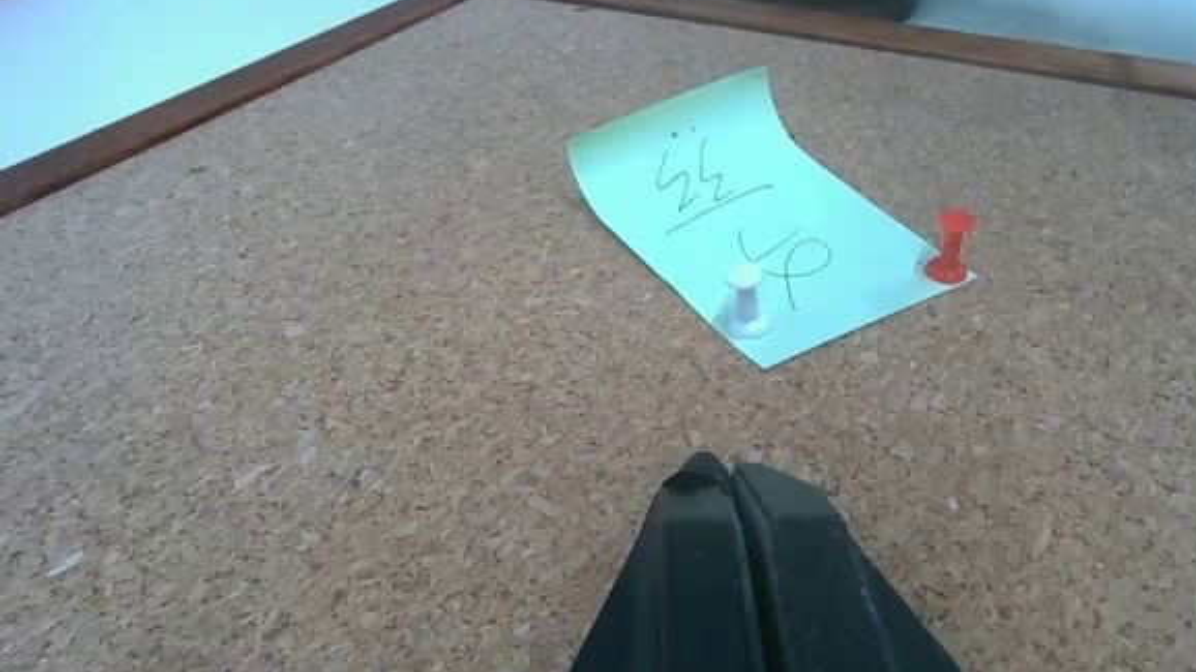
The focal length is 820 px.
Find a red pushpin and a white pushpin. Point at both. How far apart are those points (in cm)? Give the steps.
Red pushpin: pixel (959, 222), depth ~ 14.9 cm
White pushpin: pixel (748, 321), depth ~ 14.4 cm
Gap across the image ~ 4.4 cm
Depth gap = 14.9 - 14.4 = 0.5 cm
Total distance = sqrt(gap across the image**2 + depth gap**2) = sqrt(4.4**2 + 0.5**2) = 4.4 cm
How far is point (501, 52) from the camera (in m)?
0.25
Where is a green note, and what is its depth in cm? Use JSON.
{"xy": [700, 180], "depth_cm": 17.9}
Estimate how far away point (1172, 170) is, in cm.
17.7
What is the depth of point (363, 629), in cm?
10.2
